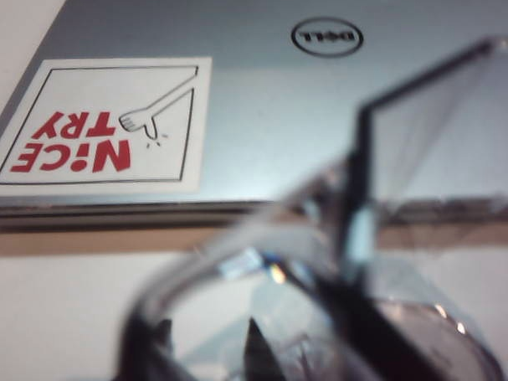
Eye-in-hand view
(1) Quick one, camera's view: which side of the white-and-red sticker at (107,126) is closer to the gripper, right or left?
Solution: right
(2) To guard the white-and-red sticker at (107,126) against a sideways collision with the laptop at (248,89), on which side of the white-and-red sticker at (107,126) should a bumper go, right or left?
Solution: right
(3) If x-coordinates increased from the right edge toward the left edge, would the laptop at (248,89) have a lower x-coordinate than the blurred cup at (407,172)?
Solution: no
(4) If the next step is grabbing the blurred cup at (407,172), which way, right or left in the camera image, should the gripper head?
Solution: right
